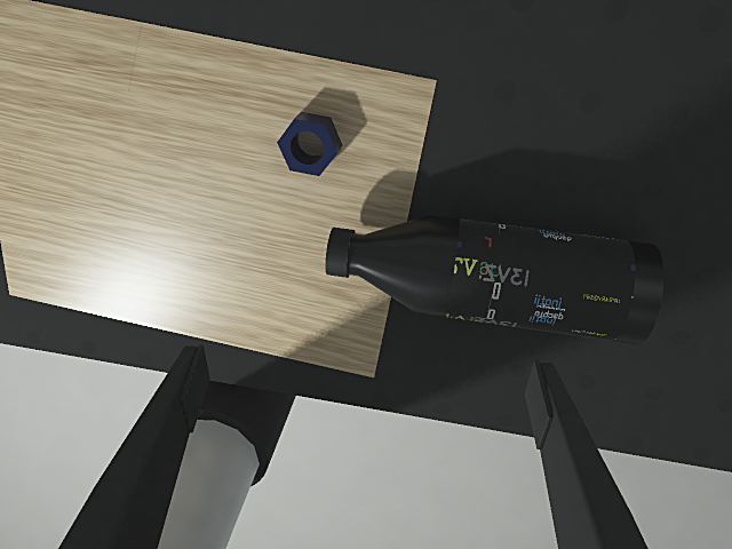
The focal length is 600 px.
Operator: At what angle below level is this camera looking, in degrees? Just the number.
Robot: 60
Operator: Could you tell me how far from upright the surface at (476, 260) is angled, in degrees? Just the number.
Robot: 50
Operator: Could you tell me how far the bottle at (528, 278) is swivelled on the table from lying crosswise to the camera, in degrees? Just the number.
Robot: 4
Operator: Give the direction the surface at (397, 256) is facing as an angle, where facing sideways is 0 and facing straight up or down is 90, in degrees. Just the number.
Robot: 50
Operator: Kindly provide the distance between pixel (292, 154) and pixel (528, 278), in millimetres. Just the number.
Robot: 156
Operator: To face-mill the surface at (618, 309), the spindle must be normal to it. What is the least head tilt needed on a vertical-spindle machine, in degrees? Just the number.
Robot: 8
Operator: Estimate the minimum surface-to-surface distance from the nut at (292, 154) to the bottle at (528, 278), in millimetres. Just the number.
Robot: 32
